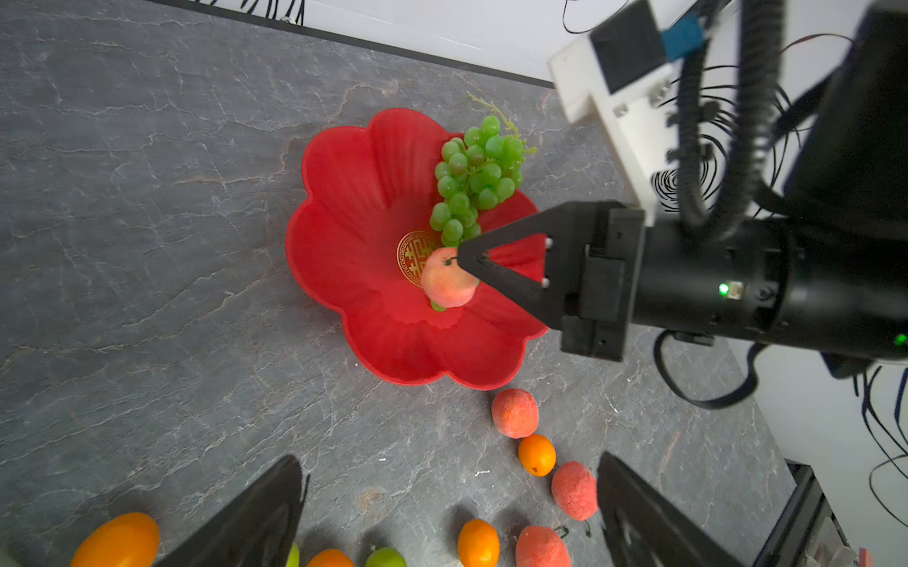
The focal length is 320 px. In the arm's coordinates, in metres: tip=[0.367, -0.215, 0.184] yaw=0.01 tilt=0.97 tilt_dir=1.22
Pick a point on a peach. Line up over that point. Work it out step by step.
Peach: at (449, 284)
Where the gripper would land: (344, 448)
Error right in the picture ≈ 0.046 m
Error up in the picture ≈ 0.102 m
Picture right, in the arm's axes = (cos(yaw), sin(yaw)) = (cos(0.01), sin(0.01)) = (1.000, 0.010)
Picture up, in the arm's axes = (-sin(yaw), cos(yaw)) = (-0.010, 1.000)
Move = error right × picture right + error up × picture up = 0.046 × (1.000, 0.010) + 0.102 × (-0.010, 1.000) = (0.045, 0.102) m
New position = tip + move = (0.367, -0.215) + (0.045, 0.102) = (0.412, -0.113) m
Length of the move = √(0.045² + 0.102²) = 0.111 m
Lined up to begin with (within 0.02 m)? 0.111 ≥ 0.02, so no
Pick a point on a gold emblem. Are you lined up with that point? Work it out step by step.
Gold emblem: at (417, 244)
Where the gripper would land: (344, 448)
Error right in the picture ≈ 0.050 m
Error up in the picture ≈ 0.175 m
Picture right, in the arm's axes = (cos(yaw), sin(yaw)) = (cos(0.01), sin(0.01)) = (1.000, 0.010)
Picture up, in the arm's axes = (-sin(yaw), cos(yaw)) = (-0.010, 1.000)
Move = error right × picture right + error up × picture up = 0.050 × (1.000, 0.010) + 0.175 × (-0.010, 1.000) = (0.048, 0.175) m
New position = tip + move = (0.367, -0.215) + (0.048, 0.175) = (0.415, -0.040) m
Length of the move = √(0.048² + 0.175²) = 0.181 m
Lined up (within 0.02 m)? 0.181 ≥ 0.02, so no
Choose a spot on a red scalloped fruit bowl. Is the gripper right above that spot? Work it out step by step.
Red scalloped fruit bowl: at (367, 168)
Where the gripper would land: (344, 448)
Error right in the picture ≈ -0.013 m, after correcting for the viewing angle (in raw pixels, the point is right of the landing spot)
Error up in the picture ≈ 0.223 m
Picture right, in the arm's axes = (cos(yaw), sin(yaw)) = (cos(0.01), sin(0.01)) = (1.000, 0.010)
Picture up, in the arm's axes = (-sin(yaw), cos(yaw)) = (-0.010, 1.000)
Move = error right × picture right + error up × picture up = -0.013 × (1.000, 0.010) + 0.223 × (-0.010, 1.000) = (-0.015, 0.223) m
New position = tip + move = (0.367, -0.215) + (-0.015, 0.223) = (0.352, 0.008) m
Length of the move = √((-0.015)² + 0.223²) = 0.224 m
Lined up (within 0.02 m)? 0.224 ≥ 0.02, so no
